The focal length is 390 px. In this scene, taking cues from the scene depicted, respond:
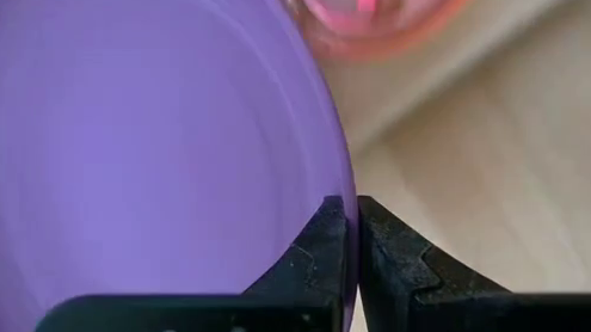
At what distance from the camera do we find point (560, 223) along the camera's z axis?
21.8cm

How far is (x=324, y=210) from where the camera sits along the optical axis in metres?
0.09

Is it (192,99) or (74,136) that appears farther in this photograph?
(74,136)

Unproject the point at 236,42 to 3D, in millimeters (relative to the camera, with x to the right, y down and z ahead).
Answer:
(-20, -42, 130)

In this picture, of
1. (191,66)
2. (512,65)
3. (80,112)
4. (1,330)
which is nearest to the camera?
(191,66)

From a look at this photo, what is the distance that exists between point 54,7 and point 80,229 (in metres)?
0.10

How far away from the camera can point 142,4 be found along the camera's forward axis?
143mm

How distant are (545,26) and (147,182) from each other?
0.741 feet

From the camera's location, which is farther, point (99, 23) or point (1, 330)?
point (1, 330)

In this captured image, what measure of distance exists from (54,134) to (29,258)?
0.07 m

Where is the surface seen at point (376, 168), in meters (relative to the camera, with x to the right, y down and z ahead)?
(0.062, 0.002, 0.290)

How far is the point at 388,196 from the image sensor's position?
287 millimetres

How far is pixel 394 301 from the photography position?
0.07 m

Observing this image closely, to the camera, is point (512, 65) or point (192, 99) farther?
point (512, 65)

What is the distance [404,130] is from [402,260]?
0.708ft

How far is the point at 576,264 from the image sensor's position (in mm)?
216

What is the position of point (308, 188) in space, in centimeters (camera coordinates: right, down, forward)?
(0.5, 0.7, 12.8)

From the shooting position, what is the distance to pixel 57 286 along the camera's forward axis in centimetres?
19.4

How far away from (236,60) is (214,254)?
3.04 inches

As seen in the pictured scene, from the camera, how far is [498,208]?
0.24m

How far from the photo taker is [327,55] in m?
0.25

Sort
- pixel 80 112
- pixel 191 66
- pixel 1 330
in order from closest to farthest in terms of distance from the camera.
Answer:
pixel 191 66, pixel 80 112, pixel 1 330

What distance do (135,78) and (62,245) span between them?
0.09m
